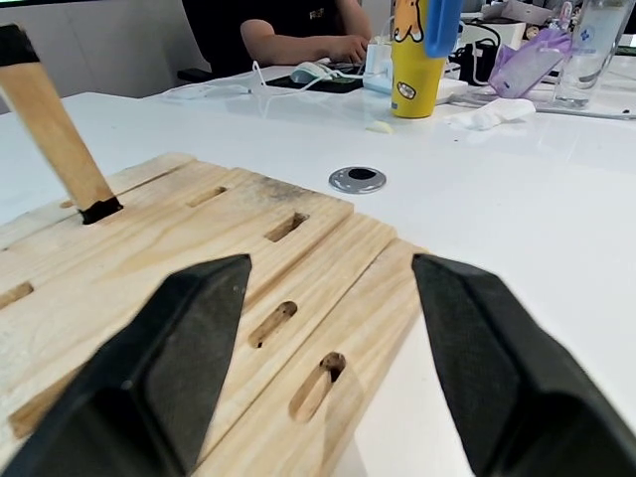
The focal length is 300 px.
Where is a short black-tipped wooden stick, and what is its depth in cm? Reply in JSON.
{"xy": [27, 89], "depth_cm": 17.5}
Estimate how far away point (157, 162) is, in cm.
30.5
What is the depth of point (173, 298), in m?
0.067
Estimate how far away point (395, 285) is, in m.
0.164
